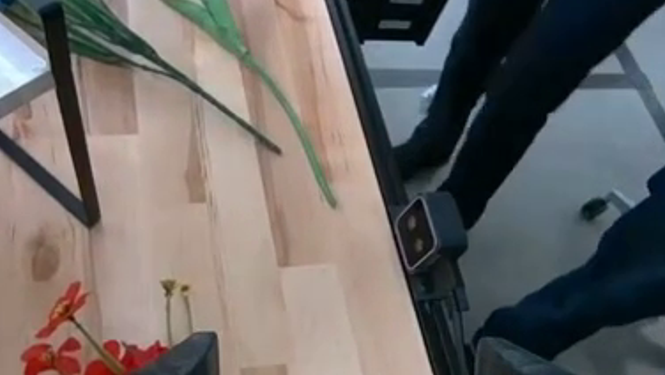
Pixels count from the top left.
Suppose the image is a map with north at the top. Is the orange flower at <75, 298> north of the orange bloom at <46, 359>?
yes
If the left and right halves of the photo were swapped, would the orange bloom end up in the left half?
no
Scanning upward from the bottom edge of the image, which of the orange bloom or the orange flower at <75, 298> do you hit last?
the orange flower
